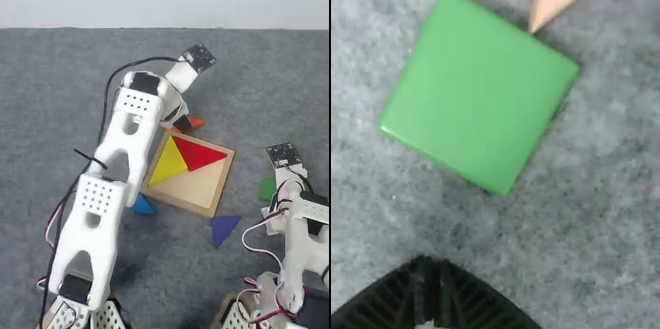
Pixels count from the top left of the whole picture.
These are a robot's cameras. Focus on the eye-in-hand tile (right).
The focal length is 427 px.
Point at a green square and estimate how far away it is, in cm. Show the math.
Location: (480, 88)
Edge pixels: (436, 162), (513, 25)
Size in pixels = √((513 - 436)² + (162 - 25)²) = 157 px
True size ≈ 3.4 cm
Distance from the camera = focal length × true size / size in pixels = 427 × 3.4 / 157 = 9.2 cm
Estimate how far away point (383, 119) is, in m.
0.098
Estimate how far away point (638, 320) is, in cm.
12.2
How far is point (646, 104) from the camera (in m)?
0.107
